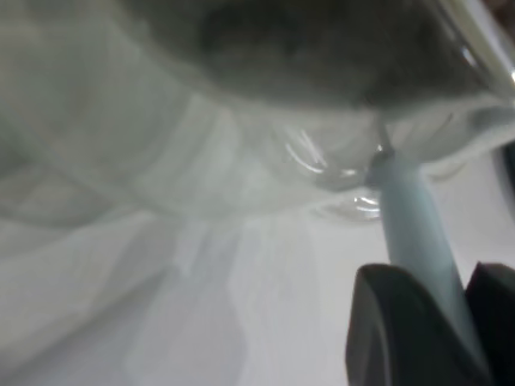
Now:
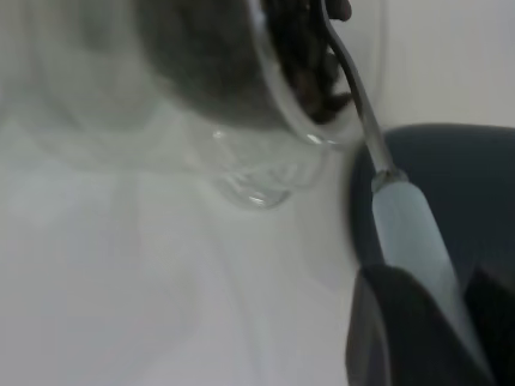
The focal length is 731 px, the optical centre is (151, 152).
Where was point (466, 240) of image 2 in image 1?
out of view
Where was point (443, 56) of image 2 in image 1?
out of view
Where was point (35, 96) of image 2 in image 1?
out of view
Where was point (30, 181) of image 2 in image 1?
out of view
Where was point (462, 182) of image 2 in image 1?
out of view
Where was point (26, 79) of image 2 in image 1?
out of view
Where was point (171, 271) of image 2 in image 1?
[277, 329]
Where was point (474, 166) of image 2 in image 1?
out of view
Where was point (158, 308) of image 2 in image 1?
out of view
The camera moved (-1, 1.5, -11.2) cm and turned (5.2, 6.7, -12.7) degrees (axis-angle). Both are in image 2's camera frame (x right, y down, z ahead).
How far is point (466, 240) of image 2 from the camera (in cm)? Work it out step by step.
Same point in image 1: out of view, so can't triangulate
Depth ≈ 34.4 cm
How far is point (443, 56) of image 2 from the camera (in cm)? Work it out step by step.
Same point in image 1: out of view, so can't triangulate
Depth ≈ 56.3 cm
